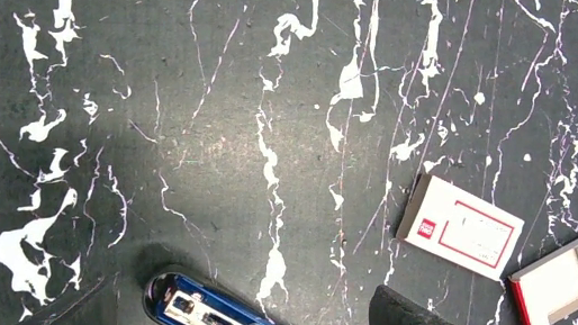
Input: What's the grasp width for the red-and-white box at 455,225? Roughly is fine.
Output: Probably around 4 centimetres.
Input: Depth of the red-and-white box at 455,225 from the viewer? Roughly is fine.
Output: Looks like 27 centimetres.
